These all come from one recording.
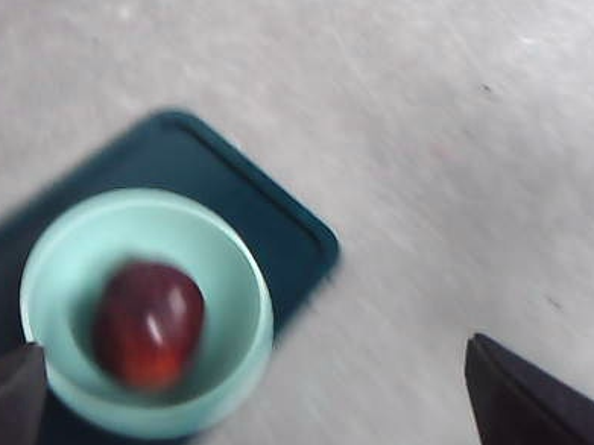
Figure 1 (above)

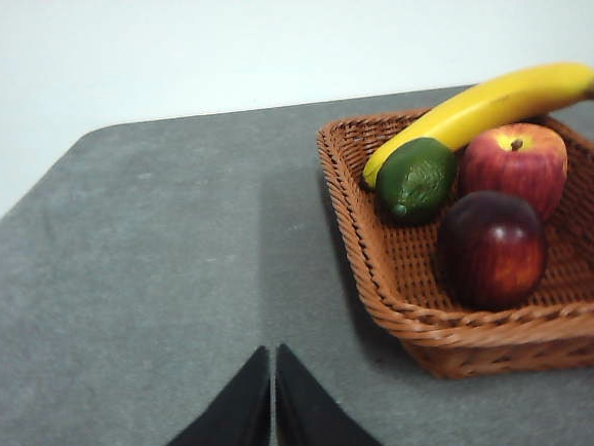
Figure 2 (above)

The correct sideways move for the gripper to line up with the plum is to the right.
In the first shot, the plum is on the left.
